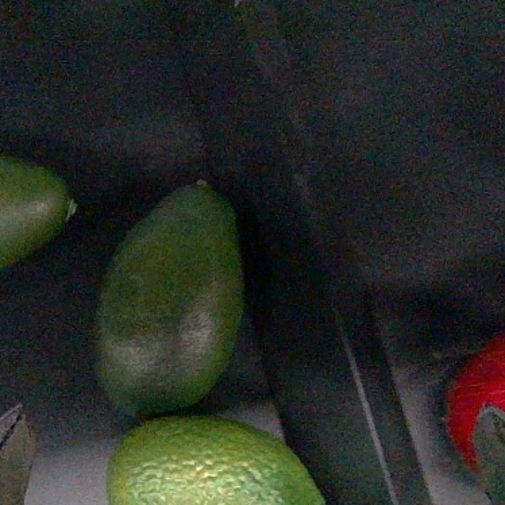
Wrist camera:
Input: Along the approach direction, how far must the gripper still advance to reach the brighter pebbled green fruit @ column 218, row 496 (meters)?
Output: 0.045 meters.
